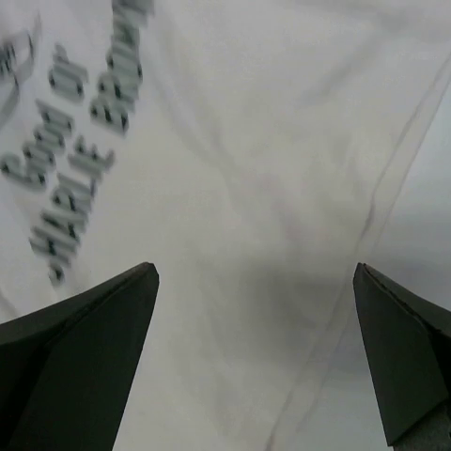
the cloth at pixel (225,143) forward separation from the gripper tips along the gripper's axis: 4.4 in
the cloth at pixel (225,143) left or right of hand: left
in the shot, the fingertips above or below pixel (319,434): above
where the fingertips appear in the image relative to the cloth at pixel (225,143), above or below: below
